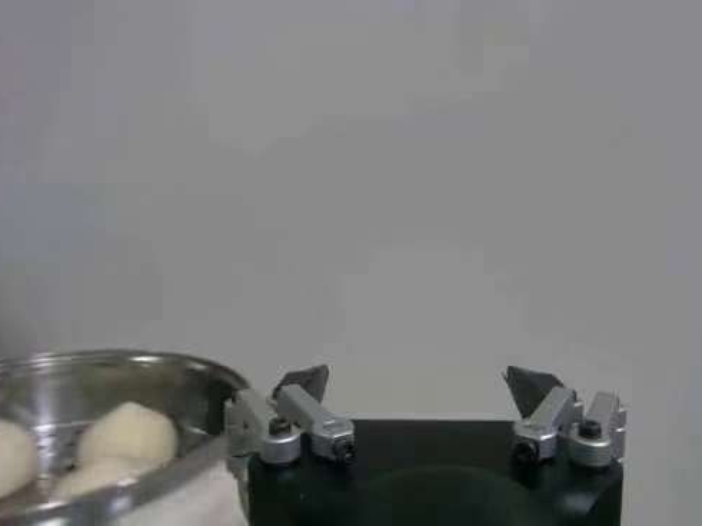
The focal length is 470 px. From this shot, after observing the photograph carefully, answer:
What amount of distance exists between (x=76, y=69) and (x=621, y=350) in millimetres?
981

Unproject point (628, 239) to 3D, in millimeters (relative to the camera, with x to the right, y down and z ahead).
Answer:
(266, -23, 423)

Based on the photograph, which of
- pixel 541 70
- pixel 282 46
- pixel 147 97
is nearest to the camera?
pixel 541 70

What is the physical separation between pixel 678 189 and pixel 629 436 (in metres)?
0.24

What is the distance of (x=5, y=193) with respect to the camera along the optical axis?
1.03 meters

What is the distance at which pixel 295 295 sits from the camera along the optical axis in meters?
0.64

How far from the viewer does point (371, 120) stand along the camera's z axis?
570mm

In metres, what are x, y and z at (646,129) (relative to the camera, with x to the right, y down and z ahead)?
(0.277, -0.125, 0.411)

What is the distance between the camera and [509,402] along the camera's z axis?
49.2 centimetres

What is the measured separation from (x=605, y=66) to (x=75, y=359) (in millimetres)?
591

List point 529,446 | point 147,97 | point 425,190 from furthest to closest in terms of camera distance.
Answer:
point 147,97
point 425,190
point 529,446

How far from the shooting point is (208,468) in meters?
0.30

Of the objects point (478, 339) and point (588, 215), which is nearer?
point (588, 215)

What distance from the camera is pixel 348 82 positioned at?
1.925ft

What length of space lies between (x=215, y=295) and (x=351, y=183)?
284mm

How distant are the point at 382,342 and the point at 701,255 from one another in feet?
1.14

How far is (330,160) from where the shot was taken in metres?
0.60

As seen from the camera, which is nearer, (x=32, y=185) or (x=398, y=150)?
(x=398, y=150)

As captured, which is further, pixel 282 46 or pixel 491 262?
pixel 282 46

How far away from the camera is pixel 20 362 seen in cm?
46.9

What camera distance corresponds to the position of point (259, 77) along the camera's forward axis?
66.2 centimetres

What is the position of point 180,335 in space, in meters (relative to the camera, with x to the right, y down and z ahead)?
(-0.266, 0.114, 0.766)

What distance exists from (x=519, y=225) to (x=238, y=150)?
41.5cm
